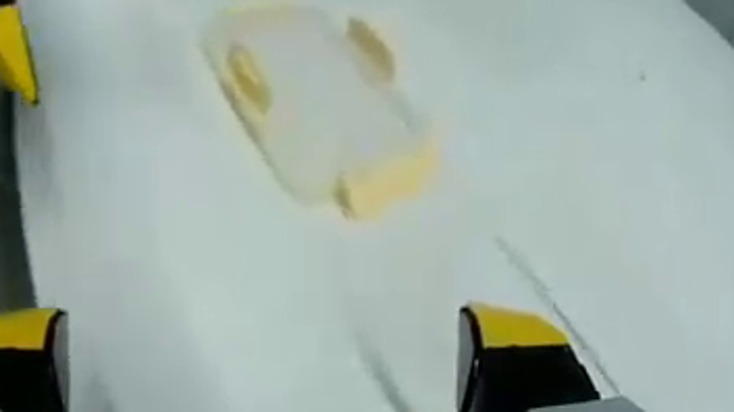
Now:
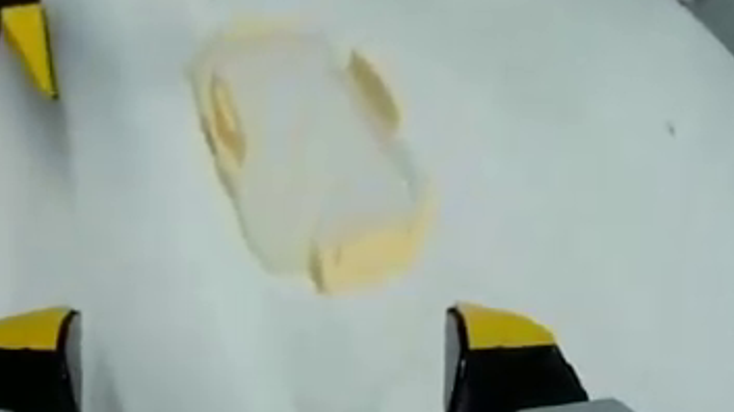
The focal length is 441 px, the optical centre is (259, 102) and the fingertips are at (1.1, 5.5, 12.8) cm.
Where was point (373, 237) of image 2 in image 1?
[388, 171]
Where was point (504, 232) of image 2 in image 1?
[500, 165]
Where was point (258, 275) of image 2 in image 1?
[291, 206]
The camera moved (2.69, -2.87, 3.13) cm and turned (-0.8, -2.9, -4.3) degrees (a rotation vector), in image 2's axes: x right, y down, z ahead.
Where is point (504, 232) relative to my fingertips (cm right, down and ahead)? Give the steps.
Match in image 1: (500, 165)
Lens distortion: too large to triangulate
Depth by eye ≈ 22.9 cm
Right of the camera ≈ 14.8 cm
Down from the camera ≈ 7.8 cm
Offset = (right, down, depth) - fingertips = (14.8, 7.8, 22.9) - (1.1, 5.5, 12.8) = (13.7, 2.3, 10.1) cm
Between the fingers? no
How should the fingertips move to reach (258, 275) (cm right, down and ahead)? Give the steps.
Match in image 1: (291, 206)
Lens distortion: too large to triangulate
Depth by eye ≈ 20.5 cm
Right of the camera ≈ 0.0 cm
Down from the camera ≈ 8.5 cm
Offset = (right, down, depth) - fingertips = (0.0, 8.5, 20.5) - (1.1, 5.5, 12.8) = (-1.1, 3.0, 7.7) cm
Between the fingers? no
